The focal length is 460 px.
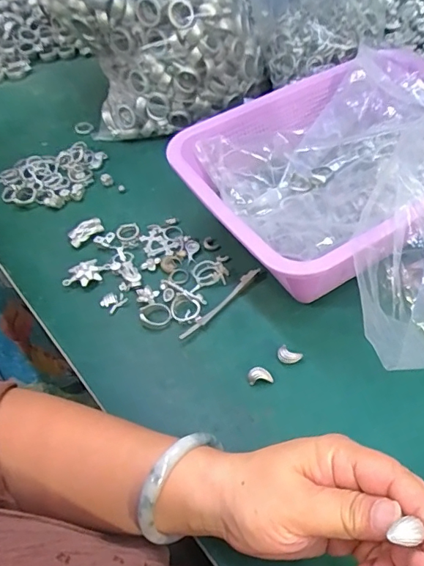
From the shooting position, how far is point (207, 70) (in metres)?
0.551

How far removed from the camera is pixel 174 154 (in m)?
0.448

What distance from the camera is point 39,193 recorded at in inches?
22.19

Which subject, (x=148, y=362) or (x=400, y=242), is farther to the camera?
(x=148, y=362)

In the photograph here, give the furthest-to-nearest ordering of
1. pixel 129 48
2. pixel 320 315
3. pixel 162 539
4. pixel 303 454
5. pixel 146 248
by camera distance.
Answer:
pixel 129 48, pixel 146 248, pixel 320 315, pixel 162 539, pixel 303 454

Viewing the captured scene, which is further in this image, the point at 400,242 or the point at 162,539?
the point at 400,242

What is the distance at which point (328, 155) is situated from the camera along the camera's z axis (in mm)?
478

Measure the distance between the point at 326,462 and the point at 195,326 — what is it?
0.699 feet

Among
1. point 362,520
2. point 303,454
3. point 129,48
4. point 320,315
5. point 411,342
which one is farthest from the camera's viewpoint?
point 129,48

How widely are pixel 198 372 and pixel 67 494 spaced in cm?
14.3

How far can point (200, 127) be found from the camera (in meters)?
0.472

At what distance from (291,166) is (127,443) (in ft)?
1.063

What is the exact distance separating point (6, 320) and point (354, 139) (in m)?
0.749

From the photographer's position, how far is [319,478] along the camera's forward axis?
215mm

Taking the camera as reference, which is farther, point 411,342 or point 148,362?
point 148,362

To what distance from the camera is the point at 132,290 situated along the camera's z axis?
45.2cm

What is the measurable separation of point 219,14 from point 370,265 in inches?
13.64

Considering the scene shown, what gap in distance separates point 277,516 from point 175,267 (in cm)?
29.4

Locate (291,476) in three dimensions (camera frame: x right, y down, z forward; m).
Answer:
(0.040, 0.097, 0.213)

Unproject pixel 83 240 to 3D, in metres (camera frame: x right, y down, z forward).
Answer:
(-0.123, -0.036, 0.507)

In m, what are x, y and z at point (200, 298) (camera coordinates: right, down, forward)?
(-0.006, 0.018, 0.433)

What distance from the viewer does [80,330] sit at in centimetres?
43.7

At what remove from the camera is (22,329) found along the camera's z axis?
3.204 feet
